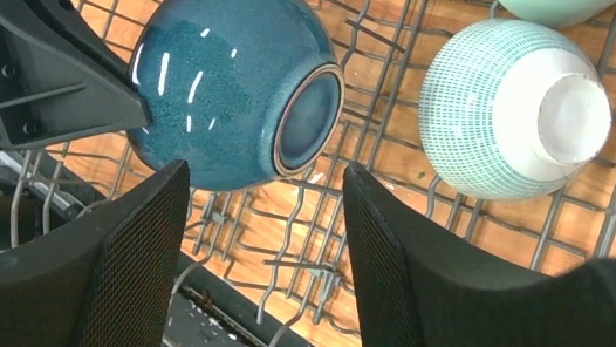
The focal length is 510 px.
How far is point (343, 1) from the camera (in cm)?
43.3
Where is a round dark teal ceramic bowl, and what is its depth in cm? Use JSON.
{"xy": [235, 72], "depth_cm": 21.7}
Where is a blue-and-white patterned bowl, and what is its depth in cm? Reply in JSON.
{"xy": [514, 102], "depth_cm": 25.5}
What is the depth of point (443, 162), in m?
0.29
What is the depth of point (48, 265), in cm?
7.2
